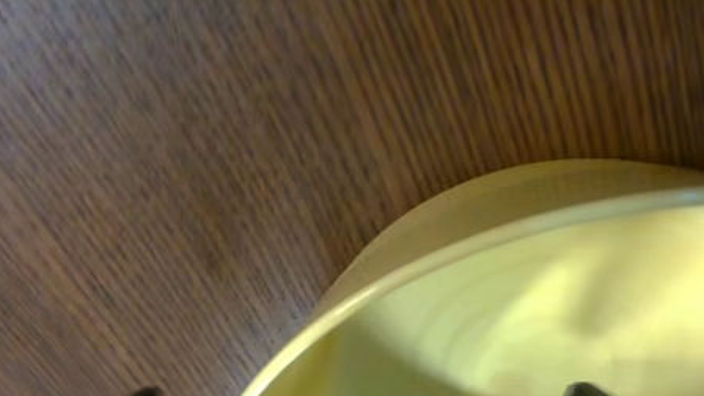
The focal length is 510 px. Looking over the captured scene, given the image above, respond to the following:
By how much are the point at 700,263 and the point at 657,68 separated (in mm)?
39

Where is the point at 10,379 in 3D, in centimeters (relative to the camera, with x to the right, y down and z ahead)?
(-8.5, 4.5, 12.6)

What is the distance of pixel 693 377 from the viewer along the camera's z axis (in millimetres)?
105

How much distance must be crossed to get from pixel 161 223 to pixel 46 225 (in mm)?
25

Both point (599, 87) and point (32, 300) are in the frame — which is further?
point (32, 300)

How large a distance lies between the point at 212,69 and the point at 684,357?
0.112 m

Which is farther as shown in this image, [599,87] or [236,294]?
[236,294]

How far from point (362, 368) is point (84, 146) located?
0.237 feet

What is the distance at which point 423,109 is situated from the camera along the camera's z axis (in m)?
0.092

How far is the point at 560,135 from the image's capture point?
91 millimetres

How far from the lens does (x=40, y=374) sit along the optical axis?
0.125 m

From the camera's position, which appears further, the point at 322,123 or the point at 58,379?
the point at 58,379

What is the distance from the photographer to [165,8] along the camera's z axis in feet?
0.298

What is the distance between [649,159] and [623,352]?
1.70 inches

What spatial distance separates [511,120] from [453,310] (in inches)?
1.61

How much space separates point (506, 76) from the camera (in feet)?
0.289

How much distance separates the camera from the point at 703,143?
0.290 feet

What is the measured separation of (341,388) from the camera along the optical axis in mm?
108

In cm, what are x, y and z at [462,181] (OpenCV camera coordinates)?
(2.1, -0.3, 9.6)

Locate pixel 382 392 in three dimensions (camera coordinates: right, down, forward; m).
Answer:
(0.007, 0.044, 0.112)

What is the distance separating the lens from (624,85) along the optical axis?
0.086 metres
